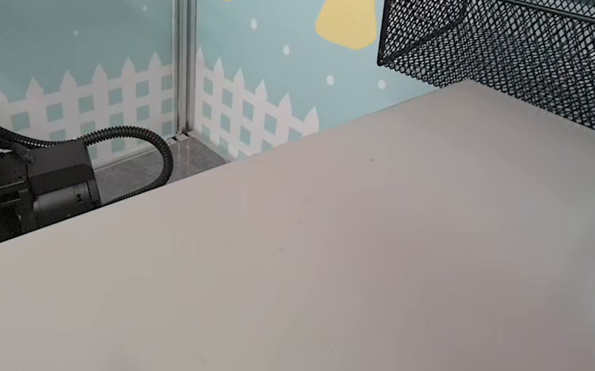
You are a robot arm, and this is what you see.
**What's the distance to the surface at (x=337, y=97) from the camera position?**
75.1 cm.

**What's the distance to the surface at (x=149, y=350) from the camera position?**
16.0 cm.

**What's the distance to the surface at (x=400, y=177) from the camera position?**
26.9 cm.

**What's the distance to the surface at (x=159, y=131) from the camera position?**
101.6 cm.

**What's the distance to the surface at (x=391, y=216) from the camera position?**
24.0 cm.

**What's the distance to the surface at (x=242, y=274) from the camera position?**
19.5 cm.

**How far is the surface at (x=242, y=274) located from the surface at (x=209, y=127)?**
Looks like 83.8 cm.

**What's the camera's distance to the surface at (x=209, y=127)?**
It's 100.3 cm away.

